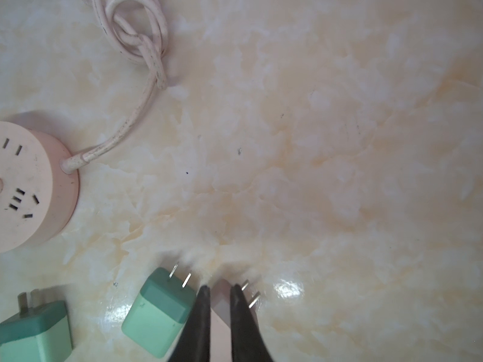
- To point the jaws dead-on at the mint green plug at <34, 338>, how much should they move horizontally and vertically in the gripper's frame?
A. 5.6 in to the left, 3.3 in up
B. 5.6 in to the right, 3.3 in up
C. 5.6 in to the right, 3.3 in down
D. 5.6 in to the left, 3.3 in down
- D
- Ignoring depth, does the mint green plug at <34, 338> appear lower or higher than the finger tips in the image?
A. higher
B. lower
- B
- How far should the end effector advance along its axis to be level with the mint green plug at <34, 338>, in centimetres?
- 2.6 cm
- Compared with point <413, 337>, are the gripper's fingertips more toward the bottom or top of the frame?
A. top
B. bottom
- A
